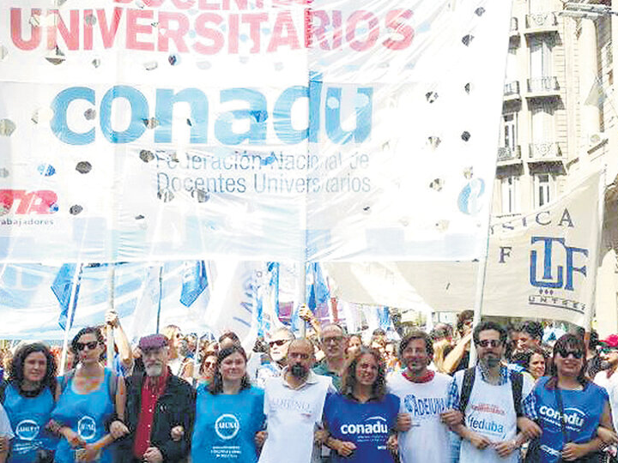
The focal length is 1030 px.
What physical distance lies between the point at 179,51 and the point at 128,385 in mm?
2821

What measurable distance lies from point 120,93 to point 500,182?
43490mm

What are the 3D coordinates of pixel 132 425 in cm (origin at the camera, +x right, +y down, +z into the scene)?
(-113, 124, 659)

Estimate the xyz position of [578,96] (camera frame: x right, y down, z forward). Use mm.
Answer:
(9796, -4906, 37383)

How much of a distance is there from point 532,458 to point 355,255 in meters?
2.18

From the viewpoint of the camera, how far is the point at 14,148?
312 inches

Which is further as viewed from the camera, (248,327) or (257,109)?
(248,327)

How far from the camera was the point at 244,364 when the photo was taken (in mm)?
6586

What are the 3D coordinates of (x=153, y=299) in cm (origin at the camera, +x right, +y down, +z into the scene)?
(-204, 90, 1351)

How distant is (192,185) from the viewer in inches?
316

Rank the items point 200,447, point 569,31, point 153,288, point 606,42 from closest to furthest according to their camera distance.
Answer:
point 200,447 → point 153,288 → point 606,42 → point 569,31

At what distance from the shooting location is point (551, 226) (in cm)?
1081

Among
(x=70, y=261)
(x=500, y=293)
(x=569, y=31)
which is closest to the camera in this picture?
(x=70, y=261)

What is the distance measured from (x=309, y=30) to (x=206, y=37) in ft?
2.69

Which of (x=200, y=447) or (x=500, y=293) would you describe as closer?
(x=200, y=447)

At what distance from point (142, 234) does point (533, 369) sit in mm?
3378

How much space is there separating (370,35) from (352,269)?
6.63 meters

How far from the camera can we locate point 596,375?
9.45m

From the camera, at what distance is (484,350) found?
21.3 feet

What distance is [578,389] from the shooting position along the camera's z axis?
664 cm

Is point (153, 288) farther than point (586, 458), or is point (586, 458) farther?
point (153, 288)

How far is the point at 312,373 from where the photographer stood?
661 centimetres

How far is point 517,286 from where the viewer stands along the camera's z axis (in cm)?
1089
